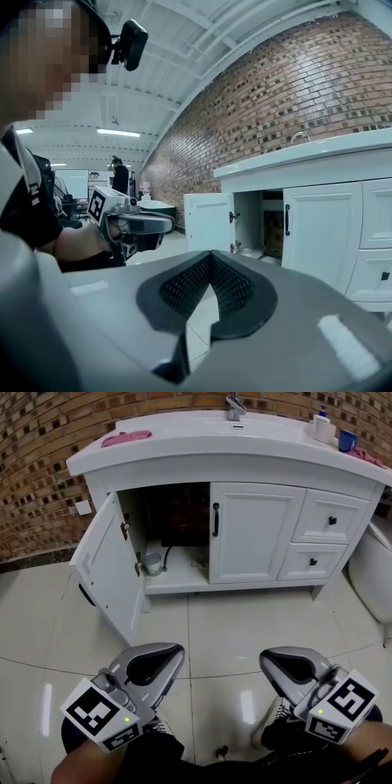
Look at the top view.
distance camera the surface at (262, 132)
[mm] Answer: The camera is 818 millimeters from the surface at (262, 132).
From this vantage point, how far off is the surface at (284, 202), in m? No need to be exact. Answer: About 0.37 meters.
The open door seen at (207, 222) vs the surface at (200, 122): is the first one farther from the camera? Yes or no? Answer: no
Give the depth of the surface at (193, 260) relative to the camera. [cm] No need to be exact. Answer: About 9 centimeters from the camera.
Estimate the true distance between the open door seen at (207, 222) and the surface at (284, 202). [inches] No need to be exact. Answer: It's about 13 inches.
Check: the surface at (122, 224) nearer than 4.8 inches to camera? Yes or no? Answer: no
